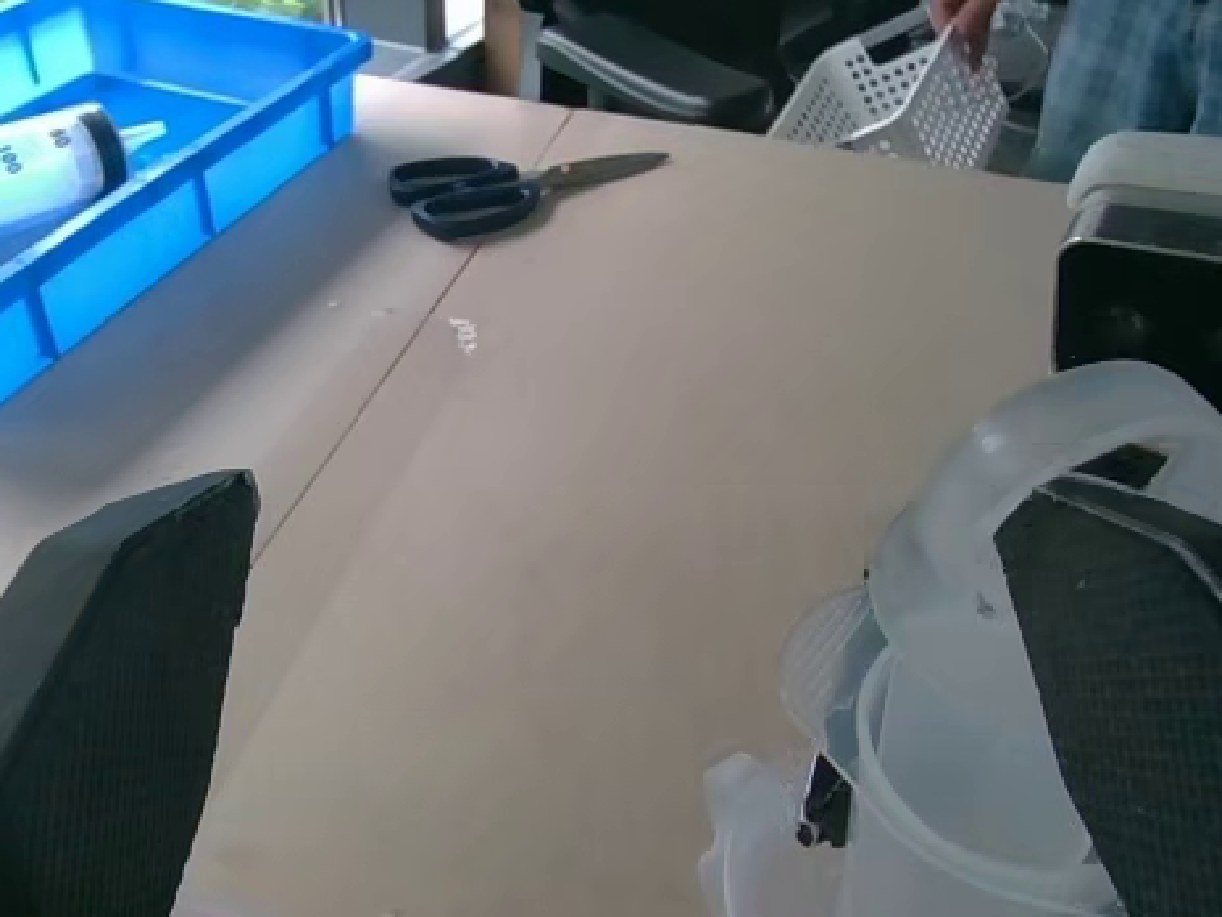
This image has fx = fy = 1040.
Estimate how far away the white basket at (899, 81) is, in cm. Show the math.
Physical span ≈ 16.5 cm
Edge pixels: (812, 68), (1004, 98)
Span in the image = √((1004 − 812)² + (98 − 68)²) = 194 px
Depth = focal length × physical span / span in the image = 1040 × 16.5 / 194 = 88.5 cm
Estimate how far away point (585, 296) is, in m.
0.517
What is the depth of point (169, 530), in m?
0.080
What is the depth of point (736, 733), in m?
0.329
